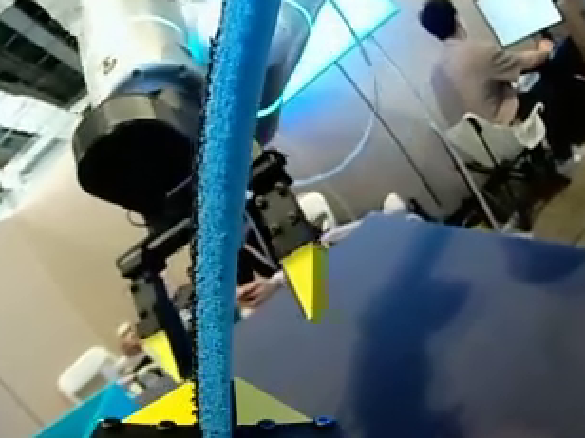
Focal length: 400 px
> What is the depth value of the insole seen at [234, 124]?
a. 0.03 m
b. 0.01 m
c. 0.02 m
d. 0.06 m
d
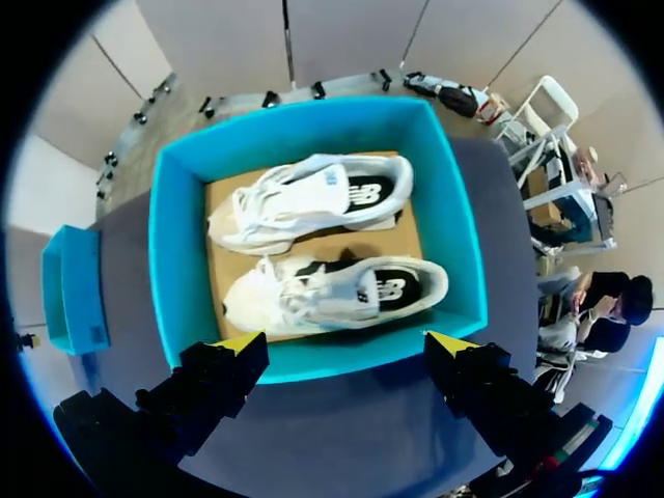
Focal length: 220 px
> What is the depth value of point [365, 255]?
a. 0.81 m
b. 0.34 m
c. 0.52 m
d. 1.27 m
b
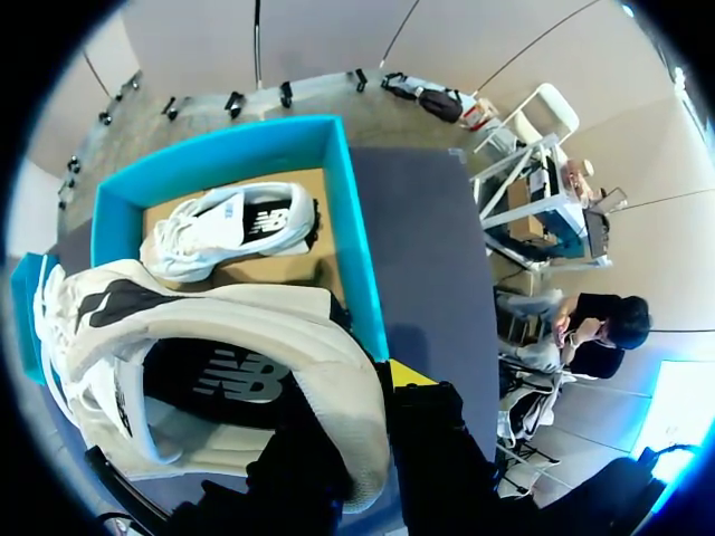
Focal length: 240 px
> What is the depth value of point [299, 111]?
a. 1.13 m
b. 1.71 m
a
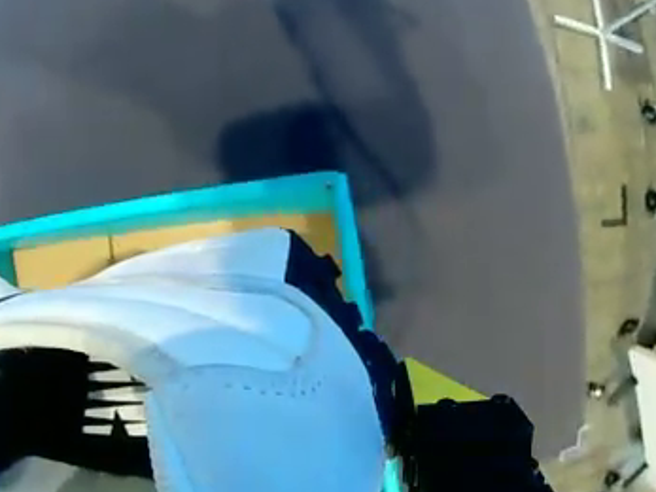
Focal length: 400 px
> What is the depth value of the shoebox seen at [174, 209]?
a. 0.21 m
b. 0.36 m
a
